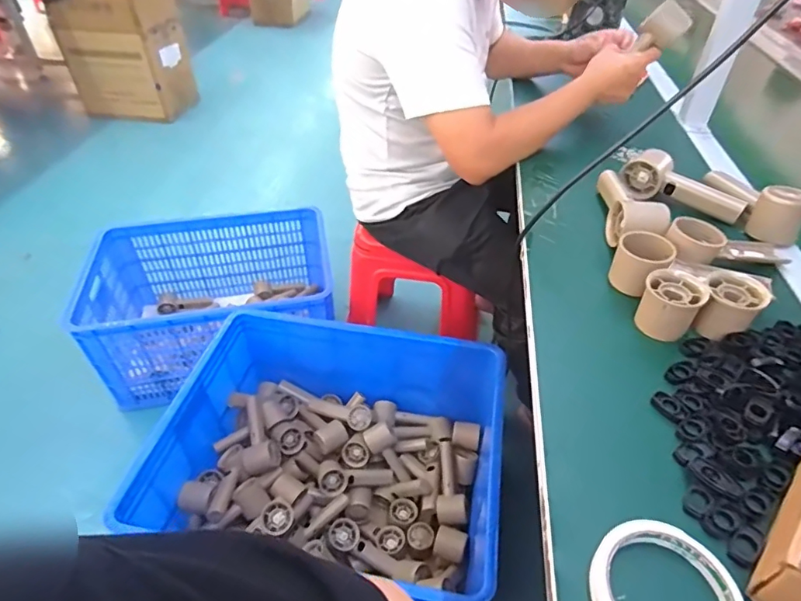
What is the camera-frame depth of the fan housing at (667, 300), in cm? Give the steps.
Opposite edges: (683, 271), (661, 341)
Actual span parallel to the image plane ≈ 7.6 cm
Span in pixels = √((683 − 661)² + (341 − 271)²) = 73 px
Focal length ≈ 500 px
Depth = focal length × actual span / span in pixels = 500 × 7.6 / 73 = 52.1 cm
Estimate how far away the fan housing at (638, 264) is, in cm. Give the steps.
Opposite edges: (652, 232), (630, 296)
Actual span parallel to the image plane ≈ 7.6 cm
Span in pixels = √((652 − 630)² + (296 − 232)²) = 68 px
Depth = focal length × actual span / span in pixels = 500 × 7.6 / 68 = 55.9 cm
